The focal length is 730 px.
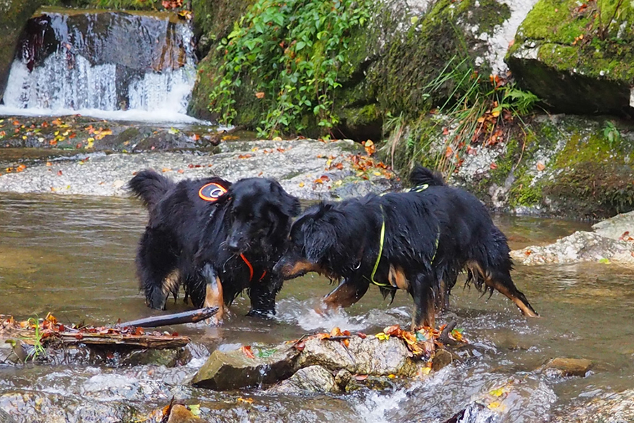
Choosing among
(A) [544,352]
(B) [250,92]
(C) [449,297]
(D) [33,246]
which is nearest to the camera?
(A) [544,352]

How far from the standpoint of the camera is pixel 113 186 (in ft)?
36.3

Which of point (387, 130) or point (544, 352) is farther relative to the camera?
point (387, 130)

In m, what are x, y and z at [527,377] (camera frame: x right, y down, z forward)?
(1.23, 0.97, 4.28)

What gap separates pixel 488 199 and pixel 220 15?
931 centimetres

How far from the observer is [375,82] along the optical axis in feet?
40.9

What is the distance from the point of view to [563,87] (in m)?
10.1

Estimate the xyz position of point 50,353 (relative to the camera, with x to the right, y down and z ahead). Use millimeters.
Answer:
(-1625, 865, 4445)

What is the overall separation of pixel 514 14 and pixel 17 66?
1132 centimetres

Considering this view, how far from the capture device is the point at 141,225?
28.9 ft

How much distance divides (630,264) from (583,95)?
3446 mm

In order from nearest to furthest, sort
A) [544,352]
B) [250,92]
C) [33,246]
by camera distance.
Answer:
[544,352], [33,246], [250,92]

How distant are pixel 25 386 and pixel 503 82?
337 inches

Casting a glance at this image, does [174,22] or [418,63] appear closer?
[418,63]

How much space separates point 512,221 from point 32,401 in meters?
7.07

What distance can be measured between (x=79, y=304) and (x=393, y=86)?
7.56 meters

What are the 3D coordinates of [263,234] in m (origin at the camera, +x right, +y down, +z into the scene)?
(-0.39, 0.17, 5.39)

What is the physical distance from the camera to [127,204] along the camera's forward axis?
1022cm

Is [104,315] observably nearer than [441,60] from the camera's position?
Yes

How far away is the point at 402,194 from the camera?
5.62 metres

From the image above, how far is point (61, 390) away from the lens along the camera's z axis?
13.3 feet

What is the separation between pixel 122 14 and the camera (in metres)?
17.0

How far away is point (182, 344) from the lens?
4.61 m
